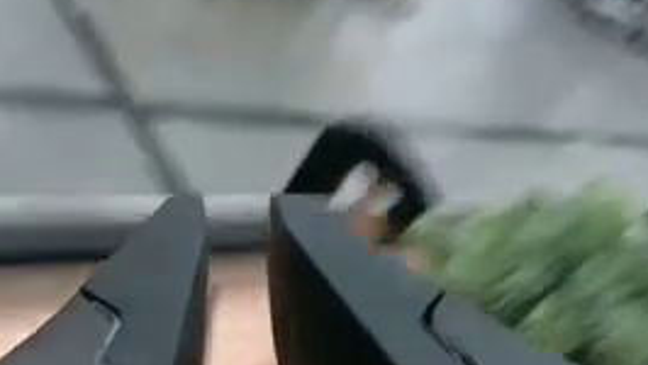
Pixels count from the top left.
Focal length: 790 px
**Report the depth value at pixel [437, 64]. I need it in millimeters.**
Roughly 3597 mm

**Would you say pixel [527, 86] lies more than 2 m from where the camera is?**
Yes

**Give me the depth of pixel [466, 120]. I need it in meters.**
Roughly 3.228 m

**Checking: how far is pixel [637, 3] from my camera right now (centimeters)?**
Roughly 537.1 cm

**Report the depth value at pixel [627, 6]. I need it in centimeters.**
Roughly 538.0 cm

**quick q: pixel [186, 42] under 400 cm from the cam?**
Yes

